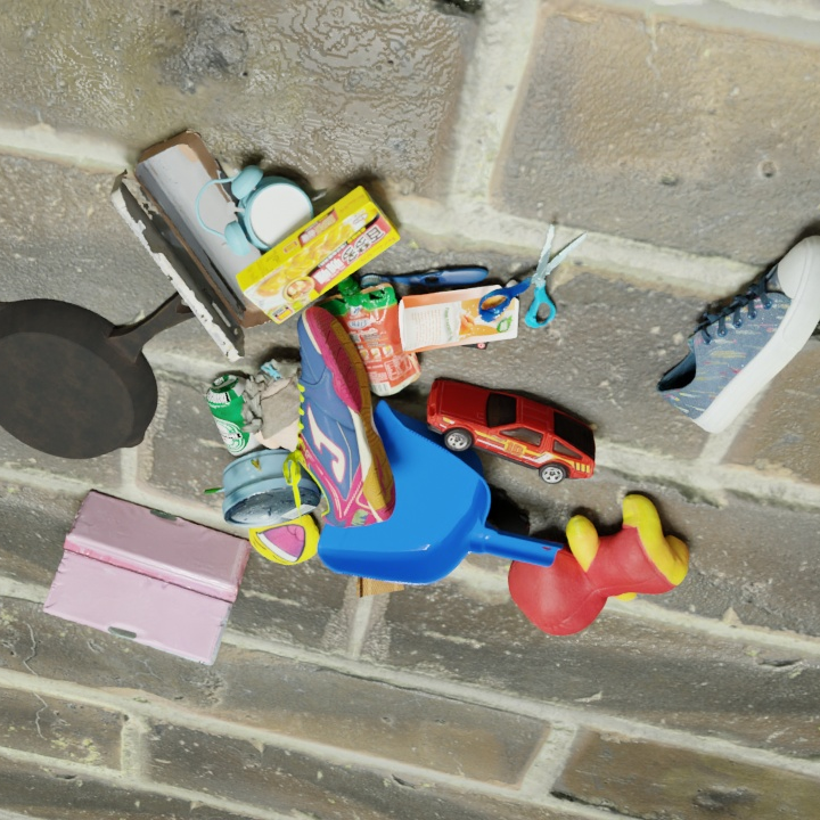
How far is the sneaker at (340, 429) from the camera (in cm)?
108.2
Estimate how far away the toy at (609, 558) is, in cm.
124.7
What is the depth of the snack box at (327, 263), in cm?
101.9
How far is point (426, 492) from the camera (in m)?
1.165
